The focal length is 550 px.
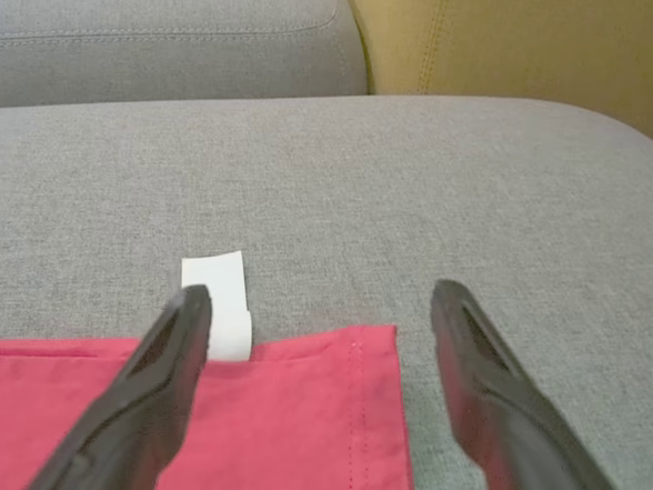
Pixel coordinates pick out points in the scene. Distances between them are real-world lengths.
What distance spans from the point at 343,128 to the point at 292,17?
0.25m

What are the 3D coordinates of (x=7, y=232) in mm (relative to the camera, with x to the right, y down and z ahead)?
(-137, -5, 231)

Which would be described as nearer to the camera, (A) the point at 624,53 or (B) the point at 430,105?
(B) the point at 430,105

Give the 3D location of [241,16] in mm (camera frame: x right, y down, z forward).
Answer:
(-79, -213, 512)

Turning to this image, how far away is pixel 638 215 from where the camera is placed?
29.5 centimetres

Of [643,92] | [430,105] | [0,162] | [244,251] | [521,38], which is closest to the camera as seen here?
[244,251]

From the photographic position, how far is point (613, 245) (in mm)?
271

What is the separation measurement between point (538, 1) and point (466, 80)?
0.08 meters

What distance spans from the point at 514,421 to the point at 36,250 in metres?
0.21

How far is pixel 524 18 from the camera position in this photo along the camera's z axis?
46.8cm

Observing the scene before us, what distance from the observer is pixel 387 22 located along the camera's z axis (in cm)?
53.2

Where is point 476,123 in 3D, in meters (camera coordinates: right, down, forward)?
(0.096, -0.078, 0.355)

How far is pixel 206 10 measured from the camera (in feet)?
1.66

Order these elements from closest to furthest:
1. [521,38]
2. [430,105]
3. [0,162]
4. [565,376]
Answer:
[565,376] → [0,162] → [430,105] → [521,38]

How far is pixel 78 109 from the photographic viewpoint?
0.34 meters

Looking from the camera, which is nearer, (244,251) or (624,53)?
(244,251)

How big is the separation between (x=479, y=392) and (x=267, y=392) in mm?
113

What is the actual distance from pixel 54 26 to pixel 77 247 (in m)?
0.34

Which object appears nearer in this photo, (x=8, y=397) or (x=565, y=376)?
(x=8, y=397)

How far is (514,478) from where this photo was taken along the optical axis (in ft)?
0.23

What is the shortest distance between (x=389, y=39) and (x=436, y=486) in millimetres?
455

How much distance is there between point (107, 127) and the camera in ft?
1.02

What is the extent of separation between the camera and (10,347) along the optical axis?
18.5 centimetres
